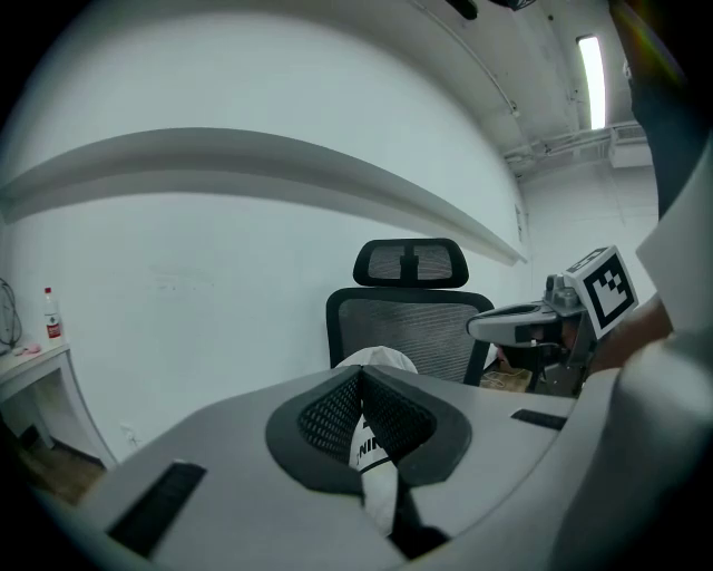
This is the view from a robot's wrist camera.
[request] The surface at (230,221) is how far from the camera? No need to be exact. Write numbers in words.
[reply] Four hundred forty-two millimetres
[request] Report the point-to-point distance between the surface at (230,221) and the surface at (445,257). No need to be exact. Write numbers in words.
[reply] Six hundred eighty millimetres
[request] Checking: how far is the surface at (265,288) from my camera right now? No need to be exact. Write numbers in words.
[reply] Five hundred five millimetres
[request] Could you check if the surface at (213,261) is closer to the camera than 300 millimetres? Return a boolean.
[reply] False
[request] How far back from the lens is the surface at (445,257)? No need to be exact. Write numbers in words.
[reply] Four hundred seventy-one millimetres
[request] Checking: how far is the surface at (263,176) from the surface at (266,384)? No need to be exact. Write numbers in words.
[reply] Seven hundred twenty-four millimetres
